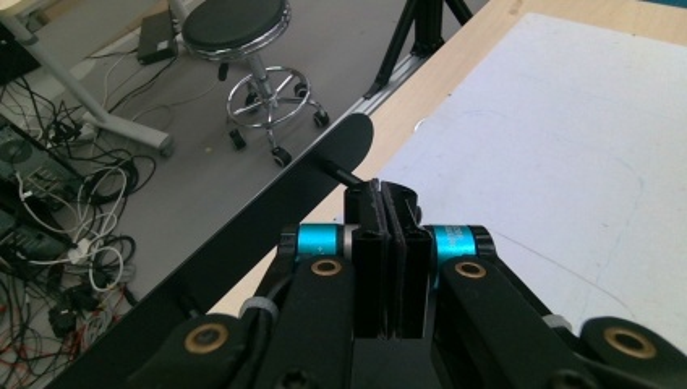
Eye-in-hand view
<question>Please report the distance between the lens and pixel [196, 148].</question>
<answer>1.412 m</answer>
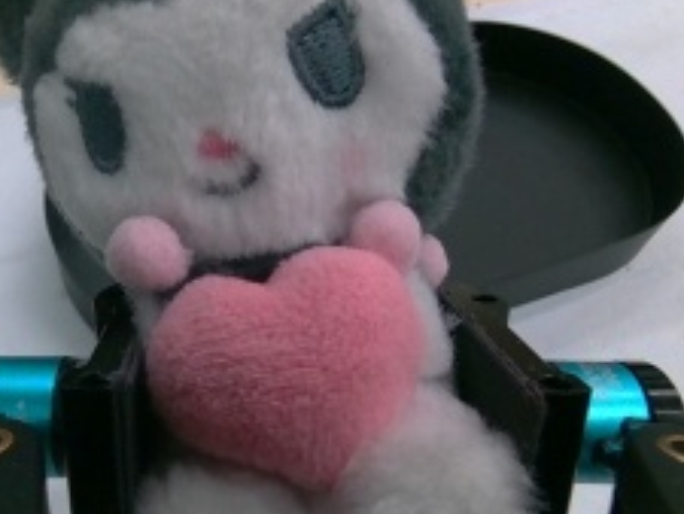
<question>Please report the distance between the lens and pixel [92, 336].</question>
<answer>0.249 m</answer>
